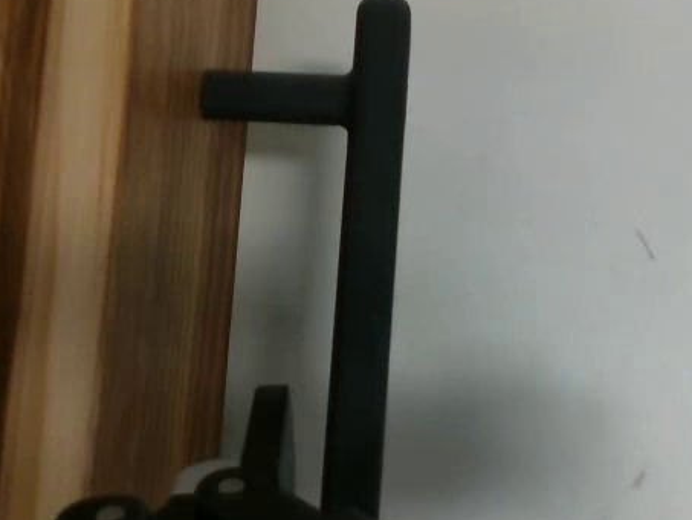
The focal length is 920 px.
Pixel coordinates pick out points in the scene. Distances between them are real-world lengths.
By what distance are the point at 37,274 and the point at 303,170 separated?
0.434ft

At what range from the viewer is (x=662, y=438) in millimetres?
277

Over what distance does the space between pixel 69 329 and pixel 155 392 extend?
0.142 ft

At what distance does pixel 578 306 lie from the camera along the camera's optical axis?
0.938 feet

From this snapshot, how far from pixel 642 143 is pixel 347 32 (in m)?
0.101

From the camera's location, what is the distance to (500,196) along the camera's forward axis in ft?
0.966

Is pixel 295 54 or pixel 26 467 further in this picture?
pixel 295 54

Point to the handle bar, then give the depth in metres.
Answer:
(364, 265), 0.241 metres

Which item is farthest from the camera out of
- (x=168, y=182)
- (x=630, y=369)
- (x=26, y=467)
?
(x=630, y=369)

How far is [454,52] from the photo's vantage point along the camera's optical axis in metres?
0.304

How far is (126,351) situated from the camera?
0.670 feet

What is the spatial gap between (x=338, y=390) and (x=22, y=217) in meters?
0.092

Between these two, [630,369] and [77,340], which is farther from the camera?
[630,369]

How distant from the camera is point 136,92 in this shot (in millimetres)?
206

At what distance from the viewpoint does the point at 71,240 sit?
0.190 meters

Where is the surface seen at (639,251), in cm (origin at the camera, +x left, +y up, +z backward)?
(-9.0, 0.3, -28.7)

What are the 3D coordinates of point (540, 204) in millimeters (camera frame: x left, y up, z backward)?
(-61, 18, -293)

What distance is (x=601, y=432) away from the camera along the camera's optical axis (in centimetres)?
27.9
